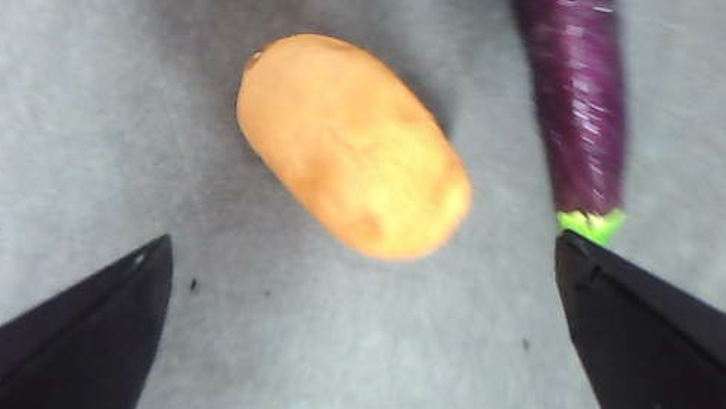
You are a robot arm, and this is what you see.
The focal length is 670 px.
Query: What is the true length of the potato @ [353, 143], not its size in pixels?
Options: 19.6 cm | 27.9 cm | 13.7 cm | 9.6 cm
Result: 9.6 cm
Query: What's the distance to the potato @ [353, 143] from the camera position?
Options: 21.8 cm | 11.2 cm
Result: 21.8 cm
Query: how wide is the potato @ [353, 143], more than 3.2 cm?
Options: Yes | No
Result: Yes
